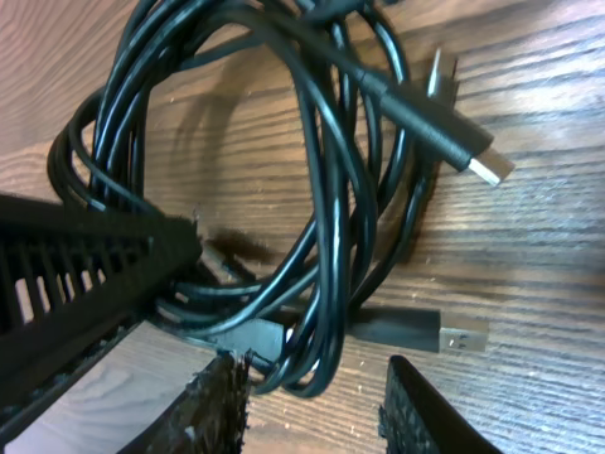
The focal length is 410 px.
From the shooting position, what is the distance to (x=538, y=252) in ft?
0.38

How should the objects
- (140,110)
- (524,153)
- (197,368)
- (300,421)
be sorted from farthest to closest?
(197,368)
(300,421)
(140,110)
(524,153)

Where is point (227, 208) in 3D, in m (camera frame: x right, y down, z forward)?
(-0.035, -0.009, 0.194)

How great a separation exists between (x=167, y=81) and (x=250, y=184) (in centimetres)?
7.8

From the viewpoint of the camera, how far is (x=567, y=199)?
0.11m

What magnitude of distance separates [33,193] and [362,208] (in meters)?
0.32

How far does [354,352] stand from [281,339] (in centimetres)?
5.2

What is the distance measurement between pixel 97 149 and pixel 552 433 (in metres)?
0.18

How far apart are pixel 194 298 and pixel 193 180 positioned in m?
0.09

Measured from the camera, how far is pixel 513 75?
113 millimetres

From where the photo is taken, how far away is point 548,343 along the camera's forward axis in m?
0.12

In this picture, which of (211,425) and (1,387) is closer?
(211,425)

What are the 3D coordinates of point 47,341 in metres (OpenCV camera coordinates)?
(-0.063, 0.028, 0.103)

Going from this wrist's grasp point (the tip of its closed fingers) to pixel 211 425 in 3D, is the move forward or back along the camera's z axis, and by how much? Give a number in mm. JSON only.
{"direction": "back", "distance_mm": 30}

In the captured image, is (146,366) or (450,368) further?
(146,366)

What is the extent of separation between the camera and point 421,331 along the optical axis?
0.348 feet

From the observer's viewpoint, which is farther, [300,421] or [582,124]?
[300,421]

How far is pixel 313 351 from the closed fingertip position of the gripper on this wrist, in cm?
1.7

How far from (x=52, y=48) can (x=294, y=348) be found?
0.946ft

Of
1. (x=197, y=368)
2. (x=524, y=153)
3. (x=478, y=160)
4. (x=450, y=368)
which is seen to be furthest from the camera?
(x=197, y=368)

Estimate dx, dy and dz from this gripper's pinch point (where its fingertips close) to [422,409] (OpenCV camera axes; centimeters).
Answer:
(1.5, -0.4, -2.9)

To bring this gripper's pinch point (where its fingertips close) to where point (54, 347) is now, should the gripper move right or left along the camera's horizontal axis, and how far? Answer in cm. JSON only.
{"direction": "left", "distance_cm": 6.6}

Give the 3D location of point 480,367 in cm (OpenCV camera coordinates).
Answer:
(5.7, 4.5, 12.9)

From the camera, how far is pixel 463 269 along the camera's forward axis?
0.13 metres

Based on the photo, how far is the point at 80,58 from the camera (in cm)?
26.4

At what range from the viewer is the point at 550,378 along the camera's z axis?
0.12 m

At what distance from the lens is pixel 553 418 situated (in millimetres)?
117
